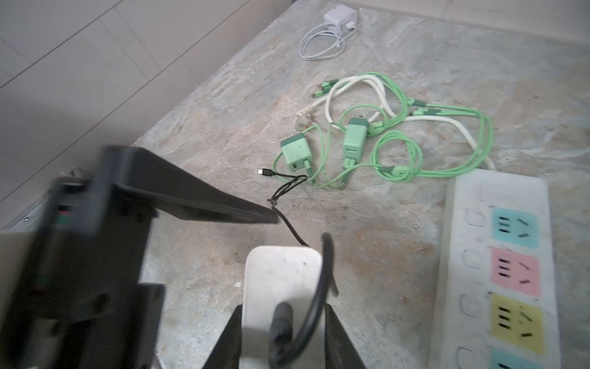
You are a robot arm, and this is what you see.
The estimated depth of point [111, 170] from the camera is 9 cm.
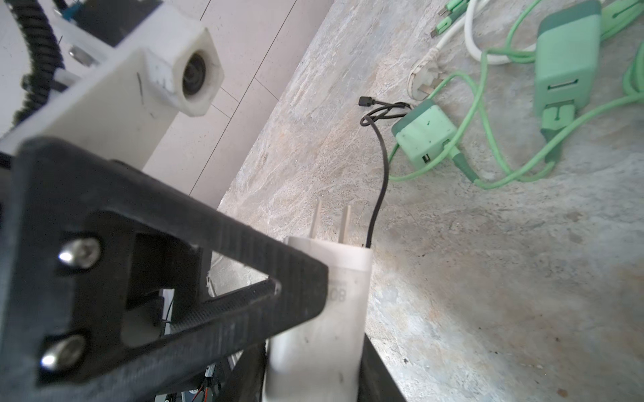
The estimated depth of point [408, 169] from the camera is 22 cm.
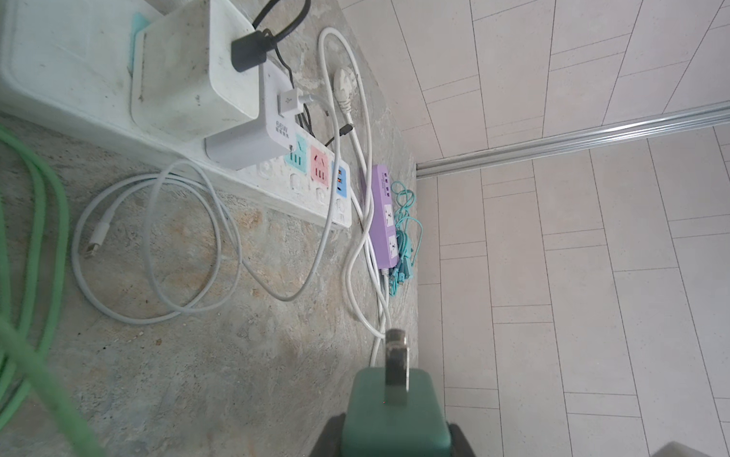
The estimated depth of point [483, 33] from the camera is 59 cm.
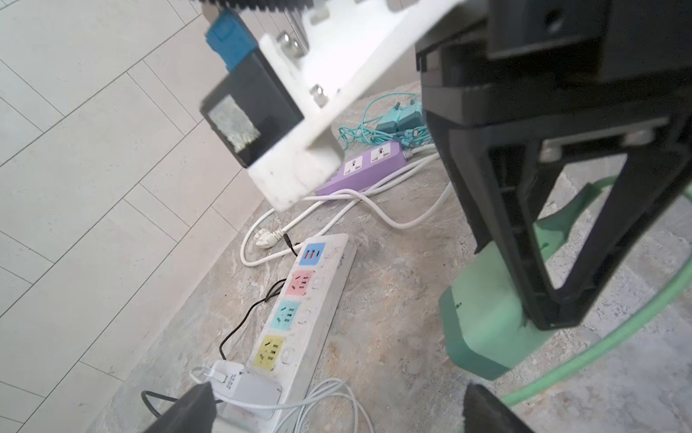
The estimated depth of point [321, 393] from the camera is 29 cm.
